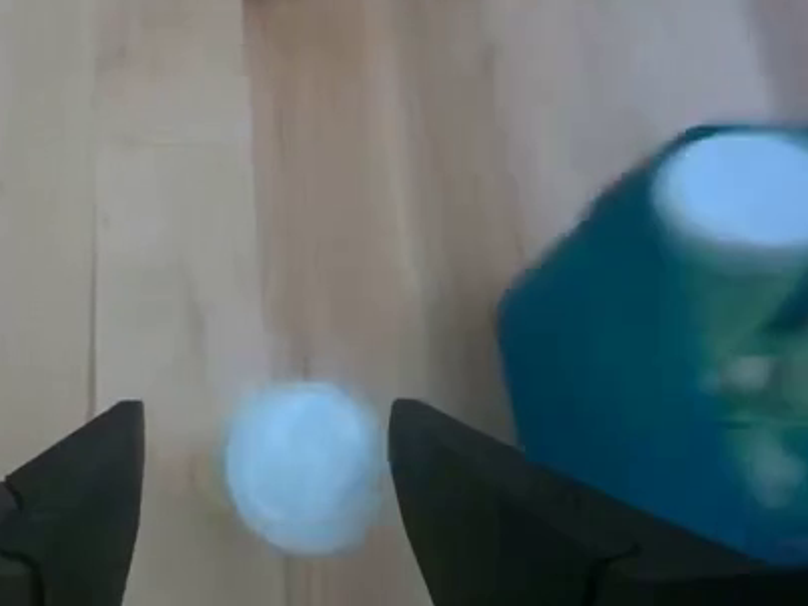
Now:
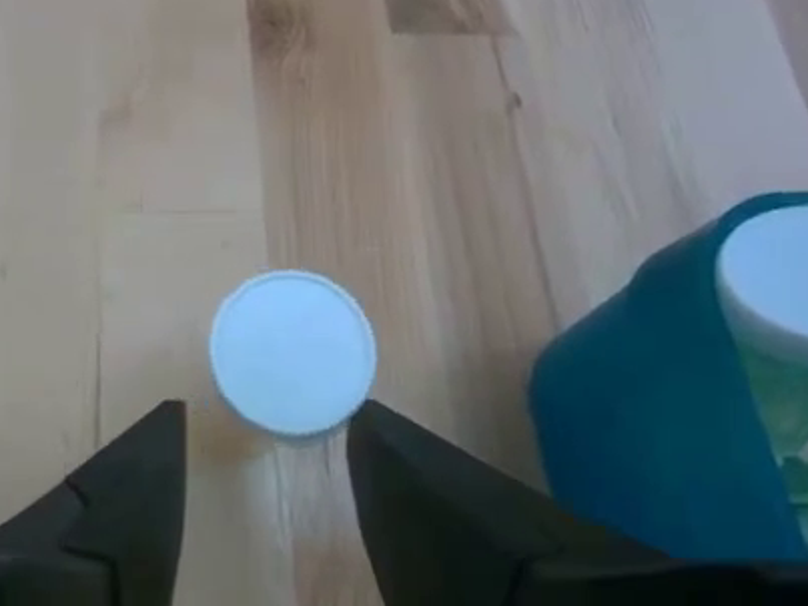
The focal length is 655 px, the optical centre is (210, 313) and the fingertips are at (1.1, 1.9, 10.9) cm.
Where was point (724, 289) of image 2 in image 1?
[675, 214]
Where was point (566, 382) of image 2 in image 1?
[528, 304]
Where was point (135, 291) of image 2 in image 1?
[129, 217]
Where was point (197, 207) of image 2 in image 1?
[188, 140]
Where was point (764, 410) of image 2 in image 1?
[709, 327]
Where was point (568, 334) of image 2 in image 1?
[531, 260]
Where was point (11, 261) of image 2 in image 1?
[11, 187]
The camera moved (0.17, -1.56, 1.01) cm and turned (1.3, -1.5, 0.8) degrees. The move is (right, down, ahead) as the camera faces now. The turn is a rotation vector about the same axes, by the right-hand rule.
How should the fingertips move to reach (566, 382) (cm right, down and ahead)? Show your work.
In image 1: (528, 304)
Lens distortion: small
Corrected for the turn = (528, 304) rotated by (-1.3, 1.5, -0.8) degrees = (549, 314)
Parallax in y = 314 - 382 = -68 px
Pixels from centre = 314 - 313 = 1 px
Depth = (focal length * move down - pixels from centre * move ahead) / parallax = (655 * (-1.56) - 1 * 1.01) / (-68) = (-1021.8 - 1.01) / (-68) = -1022.81 / (-68) = 15.0 cm
Right of the camera = (x - centre x) * depth / focal length = (566 - 210) * 15.0 / 655 = 8.2 cm
Down from the camera = (y - centre y) * depth / focal length = (382 - 313) * 15.0 / 655 = 1.6 cm
From the fingertips = (right, down, depth) - fingertips = (8.2, 1.6, 15.0) - (1.1, 1.9, 10.9) = (7.1, -0.3, 4.1) cm
Between the fingers? no
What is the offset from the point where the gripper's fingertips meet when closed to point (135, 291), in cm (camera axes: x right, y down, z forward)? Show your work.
In image 1: (129, 217)
Lens distortion: small
Corrected for the turn = (129, 217) rotated by (-1.3, 1.5, -0.8) degrees = (145, 233)
Parallax in y = 233 - 291 = -58 px
Pixels from centre = 233 - 313 = -80 px
Depth = (focal length * move down - pixels from centre * move ahead) / parallax = (655 * (-1.56) - (-80) * 1.01) / (-58) = (-1021.8 - (-80.8)) / (-58) = -941 / (-58) = 16.2 cm
Right of the camera = (x - centre x) * depth / focal length = (135 - 210) * 16.2 / 655 = -1.9 cm
Down from the camera = (y - centre y) * depth / focal length = (291 - 313) * 16.2 / 655 = -0.5 cm
From the fingertips = (right, down, depth) - fingertips = (-1.9, -0.5, 16.2) - (1.1, 1.9, 10.9) = (-3.0, -2.4, 5.3) cm
Between the fingers? no
